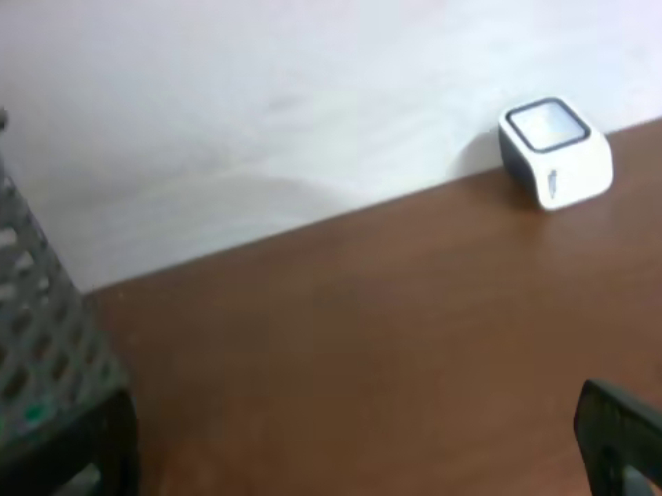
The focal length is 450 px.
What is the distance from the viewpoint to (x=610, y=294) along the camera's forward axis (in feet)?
1.245

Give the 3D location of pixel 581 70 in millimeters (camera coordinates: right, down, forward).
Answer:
(326, -231, 559)

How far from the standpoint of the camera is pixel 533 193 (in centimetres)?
51.5

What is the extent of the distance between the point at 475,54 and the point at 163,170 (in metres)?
0.426

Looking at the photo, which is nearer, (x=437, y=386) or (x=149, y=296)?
(x=437, y=386)

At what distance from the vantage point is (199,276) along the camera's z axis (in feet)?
2.061

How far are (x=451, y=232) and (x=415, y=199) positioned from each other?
0.339ft

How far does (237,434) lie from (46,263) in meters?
0.205

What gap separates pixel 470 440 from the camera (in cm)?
31.7

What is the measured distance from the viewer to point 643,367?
0.317 metres

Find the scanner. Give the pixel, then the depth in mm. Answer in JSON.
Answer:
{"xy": [555, 152], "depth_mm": 476}

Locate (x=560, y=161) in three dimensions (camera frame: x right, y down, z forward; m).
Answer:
(0.250, -0.094, 0.471)

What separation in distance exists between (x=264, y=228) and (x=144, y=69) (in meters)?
0.250

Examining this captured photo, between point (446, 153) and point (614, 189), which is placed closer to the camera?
point (614, 189)

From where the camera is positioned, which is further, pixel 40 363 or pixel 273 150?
pixel 273 150

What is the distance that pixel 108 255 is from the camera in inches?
26.37

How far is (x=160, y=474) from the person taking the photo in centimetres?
38.1

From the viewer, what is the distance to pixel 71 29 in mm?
510
